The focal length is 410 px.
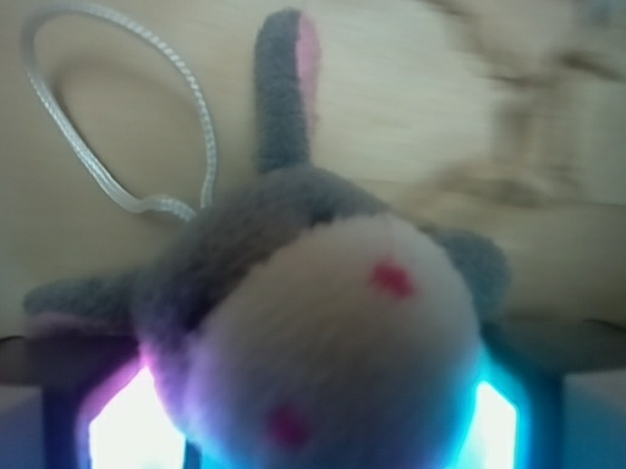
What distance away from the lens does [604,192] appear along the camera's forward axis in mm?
73

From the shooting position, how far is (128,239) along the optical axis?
0.234 feet

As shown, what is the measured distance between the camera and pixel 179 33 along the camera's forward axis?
2.58 inches

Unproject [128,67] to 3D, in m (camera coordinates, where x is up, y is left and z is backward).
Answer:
(0.029, 0.032, -0.066)

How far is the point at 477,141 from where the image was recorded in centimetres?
7.1

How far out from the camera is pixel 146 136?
0.069 m

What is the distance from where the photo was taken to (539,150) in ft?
0.233

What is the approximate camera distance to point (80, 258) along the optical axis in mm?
71

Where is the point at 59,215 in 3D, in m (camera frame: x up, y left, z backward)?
(0.003, 0.046, -0.069)

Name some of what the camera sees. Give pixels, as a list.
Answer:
- gray animal (320, 371)

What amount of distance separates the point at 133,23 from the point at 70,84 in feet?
0.051

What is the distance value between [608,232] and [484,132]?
30 millimetres

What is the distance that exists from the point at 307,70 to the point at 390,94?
0.015 metres

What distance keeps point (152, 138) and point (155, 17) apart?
0.068 feet

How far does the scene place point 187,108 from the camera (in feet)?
0.224
